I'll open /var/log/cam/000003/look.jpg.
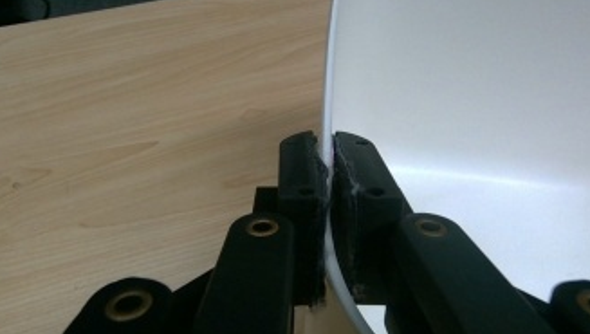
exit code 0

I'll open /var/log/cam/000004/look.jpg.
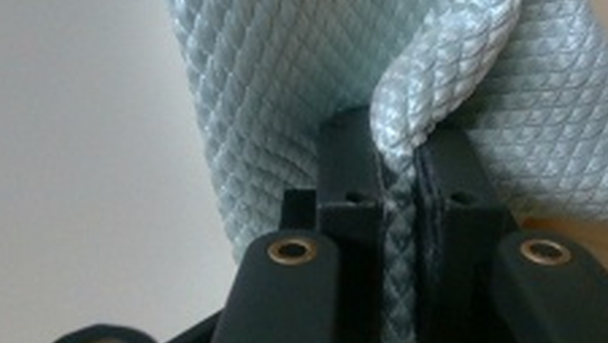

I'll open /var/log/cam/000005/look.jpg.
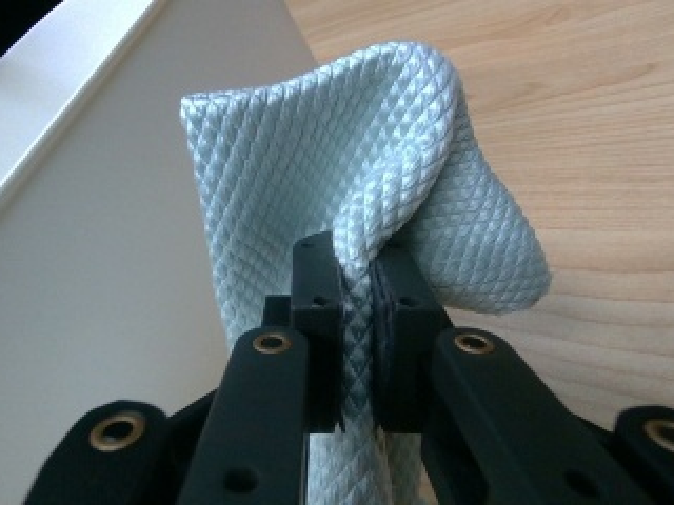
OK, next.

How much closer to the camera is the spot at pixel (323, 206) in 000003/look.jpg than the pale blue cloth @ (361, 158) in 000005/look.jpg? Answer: 2.1 centimetres.
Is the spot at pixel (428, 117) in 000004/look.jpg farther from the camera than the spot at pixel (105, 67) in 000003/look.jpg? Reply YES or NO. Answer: NO.
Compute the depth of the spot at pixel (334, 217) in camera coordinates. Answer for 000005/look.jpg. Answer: 10.7 centimetres.
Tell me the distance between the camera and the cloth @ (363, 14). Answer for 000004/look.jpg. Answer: 9.3 centimetres.
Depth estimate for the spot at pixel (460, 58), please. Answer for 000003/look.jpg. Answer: 22.1 centimetres.
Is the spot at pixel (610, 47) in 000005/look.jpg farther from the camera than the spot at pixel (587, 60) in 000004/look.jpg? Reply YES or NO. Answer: YES.
